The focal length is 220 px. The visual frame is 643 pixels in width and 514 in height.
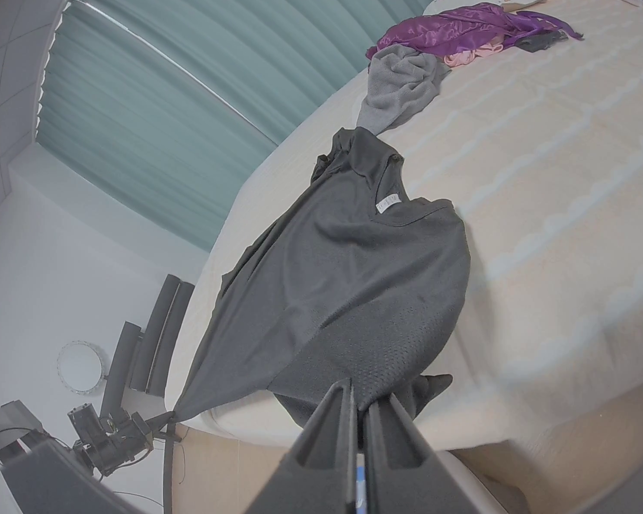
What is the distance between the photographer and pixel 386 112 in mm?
357

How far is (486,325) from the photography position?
131 millimetres

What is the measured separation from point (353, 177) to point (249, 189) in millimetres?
1005

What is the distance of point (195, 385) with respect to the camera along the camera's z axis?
0.402 m

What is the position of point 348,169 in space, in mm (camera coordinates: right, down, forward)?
(47, -161, 398)

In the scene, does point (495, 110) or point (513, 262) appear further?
point (495, 110)

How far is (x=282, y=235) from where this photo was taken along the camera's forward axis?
46.4 centimetres

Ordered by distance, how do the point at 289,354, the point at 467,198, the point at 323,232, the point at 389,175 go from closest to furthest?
the point at 467,198 < the point at 289,354 < the point at 389,175 < the point at 323,232

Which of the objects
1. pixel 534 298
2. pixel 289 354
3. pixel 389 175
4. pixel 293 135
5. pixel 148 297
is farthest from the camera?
pixel 148 297

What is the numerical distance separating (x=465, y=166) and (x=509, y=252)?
0.124m

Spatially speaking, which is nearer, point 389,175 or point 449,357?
point 449,357

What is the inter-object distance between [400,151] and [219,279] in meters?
0.652

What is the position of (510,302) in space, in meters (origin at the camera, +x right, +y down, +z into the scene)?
(0.135, 0.032, 0.124)

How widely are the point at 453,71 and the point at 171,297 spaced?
2.686 meters

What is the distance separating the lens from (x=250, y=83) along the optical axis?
4.266 ft

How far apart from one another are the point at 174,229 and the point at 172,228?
0.023m

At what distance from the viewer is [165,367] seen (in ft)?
5.661

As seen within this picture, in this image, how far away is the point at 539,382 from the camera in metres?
0.088

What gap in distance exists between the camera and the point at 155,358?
1.715m

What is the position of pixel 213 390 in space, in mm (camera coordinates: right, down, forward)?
(-198, 230, 344)

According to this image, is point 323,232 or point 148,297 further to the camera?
point 148,297

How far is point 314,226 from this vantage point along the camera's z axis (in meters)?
0.372
